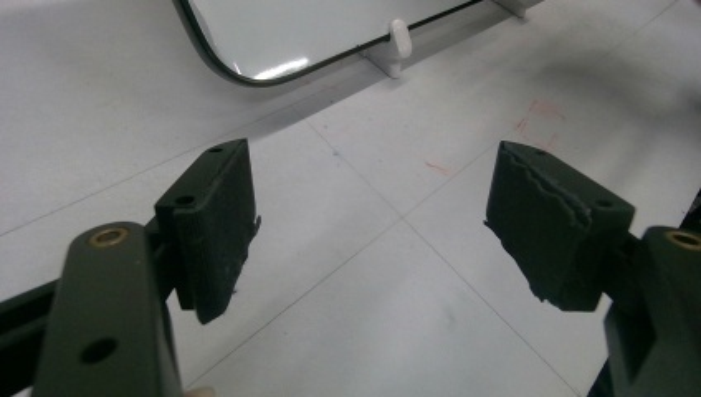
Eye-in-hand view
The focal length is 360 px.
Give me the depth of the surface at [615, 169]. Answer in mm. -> 233 mm
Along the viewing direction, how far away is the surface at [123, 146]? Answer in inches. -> 6.8 in
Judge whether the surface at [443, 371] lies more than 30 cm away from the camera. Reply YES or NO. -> NO
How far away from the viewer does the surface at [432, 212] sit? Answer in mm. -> 185 mm
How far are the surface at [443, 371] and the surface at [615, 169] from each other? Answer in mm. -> 186 mm
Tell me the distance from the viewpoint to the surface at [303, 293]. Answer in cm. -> 14.9 cm
